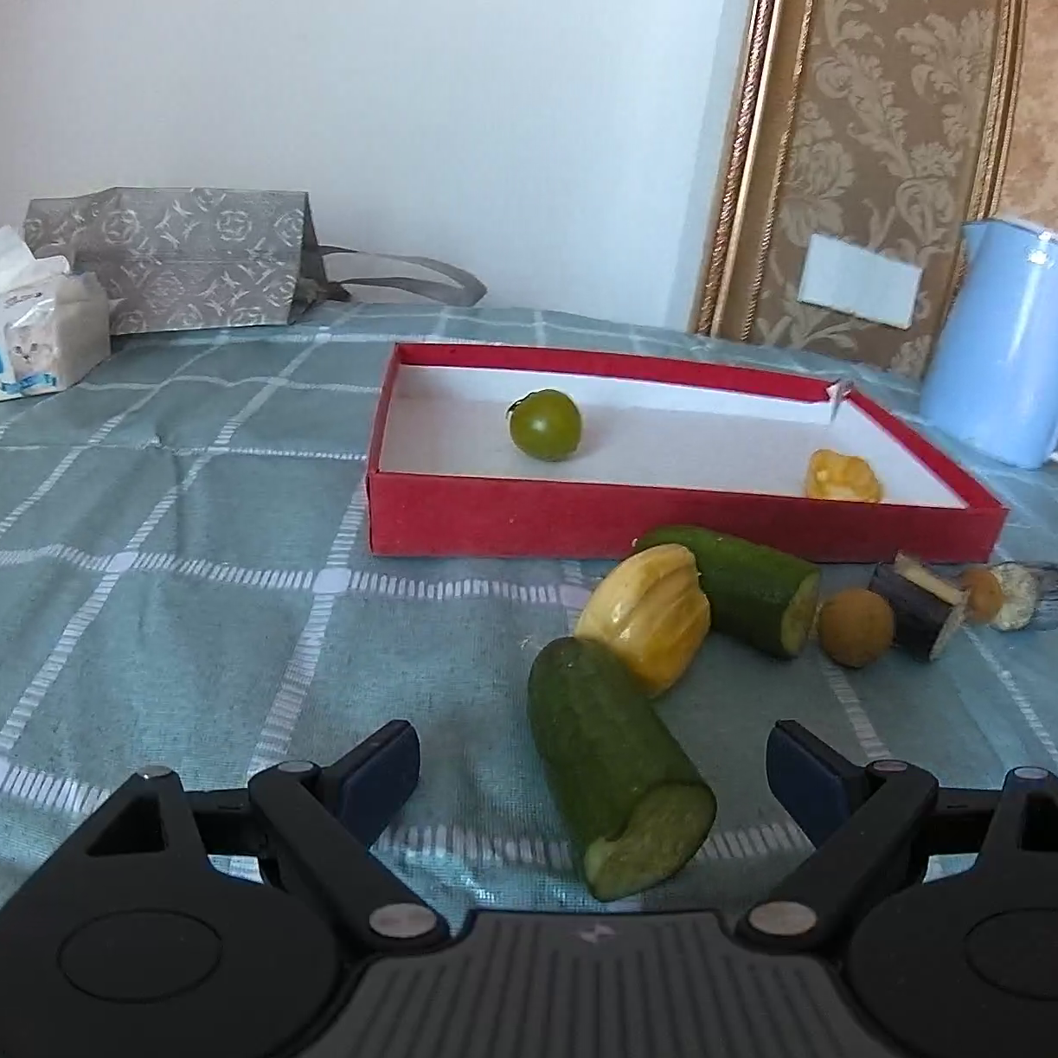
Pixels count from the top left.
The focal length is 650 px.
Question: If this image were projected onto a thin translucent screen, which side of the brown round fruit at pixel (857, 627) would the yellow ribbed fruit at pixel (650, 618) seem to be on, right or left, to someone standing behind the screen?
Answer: Right.

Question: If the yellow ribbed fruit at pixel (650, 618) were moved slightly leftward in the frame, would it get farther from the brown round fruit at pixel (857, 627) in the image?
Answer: Yes.

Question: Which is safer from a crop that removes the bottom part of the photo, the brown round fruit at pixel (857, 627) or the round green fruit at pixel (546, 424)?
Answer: The round green fruit.

